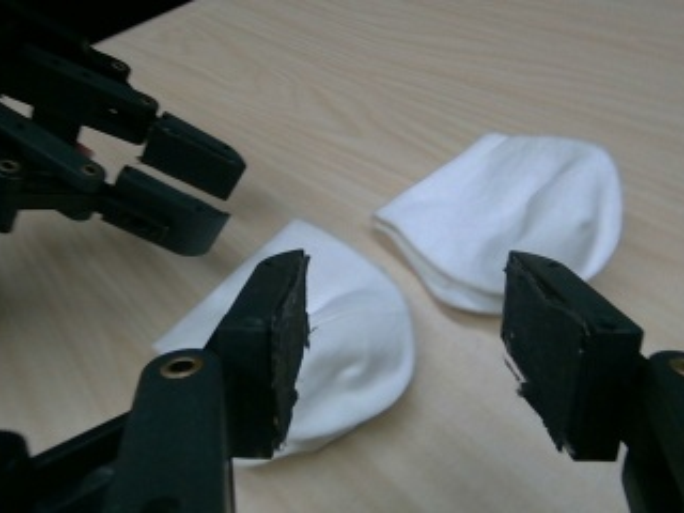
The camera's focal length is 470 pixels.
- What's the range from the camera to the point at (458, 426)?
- Around 16.1 centimetres
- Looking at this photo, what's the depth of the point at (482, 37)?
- Around 33.8 centimetres
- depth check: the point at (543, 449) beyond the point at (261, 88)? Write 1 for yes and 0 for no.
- 0
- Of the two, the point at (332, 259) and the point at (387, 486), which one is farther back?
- The point at (332, 259)
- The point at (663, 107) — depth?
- Around 25.6 centimetres
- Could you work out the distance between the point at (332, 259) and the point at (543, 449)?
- Around 10.5 centimetres
